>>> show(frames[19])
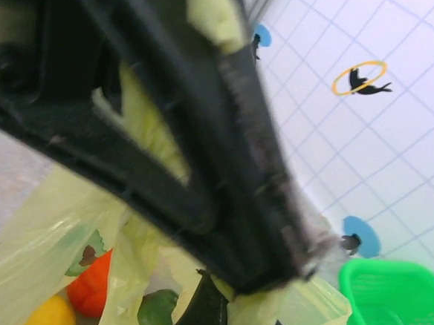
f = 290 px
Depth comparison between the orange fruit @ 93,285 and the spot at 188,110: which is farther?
Of the orange fruit @ 93,285 and the spot at 188,110, the one sitting further away is the orange fruit @ 93,285.
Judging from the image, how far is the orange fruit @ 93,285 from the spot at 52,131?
distance from the orange fruit @ 93,285 to the spot at 52,131 is roughly 27 cm
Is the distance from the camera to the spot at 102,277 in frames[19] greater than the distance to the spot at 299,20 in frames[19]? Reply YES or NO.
NO
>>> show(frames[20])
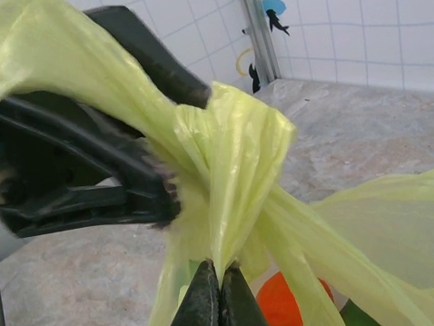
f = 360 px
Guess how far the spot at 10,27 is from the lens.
The camera is separated from the spot at 10,27 by 9 cm.
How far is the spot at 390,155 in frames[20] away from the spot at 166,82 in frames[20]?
Measured point to point, the spot at 390,155 in frames[20] and the spot at 166,82 in frames[20] are 46 cm apart.
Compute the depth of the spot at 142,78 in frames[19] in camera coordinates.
The camera is separated from the spot at 142,78 in frames[19] by 4 cm.
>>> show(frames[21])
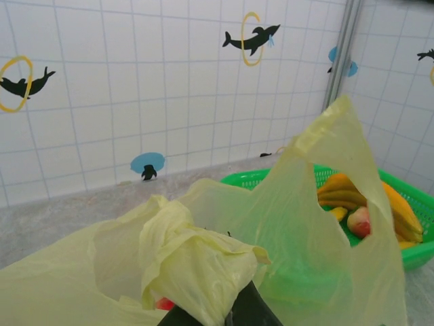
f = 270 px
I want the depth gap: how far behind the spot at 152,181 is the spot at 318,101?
The difference in camera distance, the spot at 318,101 minus the spot at 152,181, is 24 cm.
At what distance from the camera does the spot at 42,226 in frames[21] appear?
The depth of the spot at 42,226 in frames[21] is 50 cm.
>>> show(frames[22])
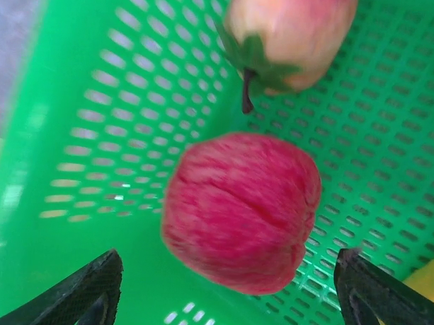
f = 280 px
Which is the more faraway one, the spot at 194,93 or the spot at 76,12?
Comparing the spot at 76,12 and the spot at 194,93, the more distant object is the spot at 194,93.
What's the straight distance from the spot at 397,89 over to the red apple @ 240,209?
The real-world distance between the spot at 397,89 and the red apple @ 240,209 is approximately 10 cm.
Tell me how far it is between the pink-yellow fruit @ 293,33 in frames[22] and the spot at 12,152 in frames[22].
The straight-line distance between the pink-yellow fruit @ 293,33 in frames[22] and the spot at 12,152 in frames[22] is 10 cm.
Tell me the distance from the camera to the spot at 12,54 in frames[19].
Looking through the camera, the spot at 12,54 in frames[19] is about 6 cm away.
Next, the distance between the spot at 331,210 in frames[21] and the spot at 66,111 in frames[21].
The real-world distance between the spot at 331,210 in frames[21] and the spot at 66,111 in frames[21] is approximately 58 cm.
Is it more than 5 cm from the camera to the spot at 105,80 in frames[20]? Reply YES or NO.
YES
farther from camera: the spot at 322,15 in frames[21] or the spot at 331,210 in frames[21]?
Of the spot at 322,15 in frames[21] and the spot at 331,210 in frames[21], the more distant from the viewpoint is the spot at 322,15 in frames[21].
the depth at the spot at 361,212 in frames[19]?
In camera coordinates, the spot at 361,212 in frames[19] has a depth of 57 cm.
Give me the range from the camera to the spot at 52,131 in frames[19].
The range from the camera to the spot at 52,131 in frames[19] is 7 cm.
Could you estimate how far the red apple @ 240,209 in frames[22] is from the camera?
Relative to the camera, the red apple @ 240,209 in frames[22] sits at a depth of 10 cm.
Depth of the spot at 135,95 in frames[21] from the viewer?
The camera sees the spot at 135,95 in frames[21] at a depth of 61 cm.
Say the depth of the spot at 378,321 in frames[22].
The spot at 378,321 in frames[22] lies at roughly 8 cm from the camera.
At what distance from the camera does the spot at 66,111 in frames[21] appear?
The camera depth at the spot at 66,111 in frames[21] is 55 cm.
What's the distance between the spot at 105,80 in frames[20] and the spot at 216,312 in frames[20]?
The estimated distance from the spot at 216,312 in frames[20] to the spot at 105,80 in frames[20] is 7 cm.
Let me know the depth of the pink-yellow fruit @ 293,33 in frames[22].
The pink-yellow fruit @ 293,33 in frames[22] is at a depth of 9 cm.
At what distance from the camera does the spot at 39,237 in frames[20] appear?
The camera depth at the spot at 39,237 in frames[20] is 63 cm.
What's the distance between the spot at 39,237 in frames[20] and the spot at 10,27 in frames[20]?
The actual distance between the spot at 39,237 in frames[20] and the spot at 10,27 in frames[20] is close to 63 cm.
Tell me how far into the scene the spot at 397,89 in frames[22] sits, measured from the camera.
The camera depth at the spot at 397,89 in frames[22] is 13 cm.
